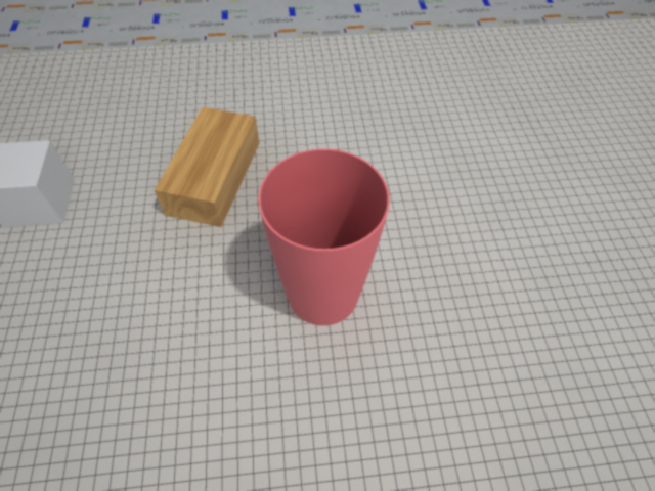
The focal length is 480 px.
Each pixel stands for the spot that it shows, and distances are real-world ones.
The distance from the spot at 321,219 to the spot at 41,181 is 20.9 cm.
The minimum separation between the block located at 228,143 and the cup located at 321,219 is 7.0 cm.
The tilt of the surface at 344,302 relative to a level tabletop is 84°.
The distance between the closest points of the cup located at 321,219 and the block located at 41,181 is 18.4 cm.
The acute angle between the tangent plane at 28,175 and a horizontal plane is 0°.
